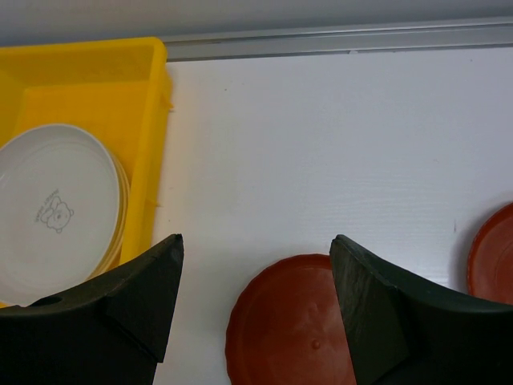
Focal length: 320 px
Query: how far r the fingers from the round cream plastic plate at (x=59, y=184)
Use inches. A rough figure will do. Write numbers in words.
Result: thirteen inches
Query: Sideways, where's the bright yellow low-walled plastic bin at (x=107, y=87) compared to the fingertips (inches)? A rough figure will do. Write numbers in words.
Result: left by eight inches
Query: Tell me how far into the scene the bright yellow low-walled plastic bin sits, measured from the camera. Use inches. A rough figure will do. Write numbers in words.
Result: seventeen inches
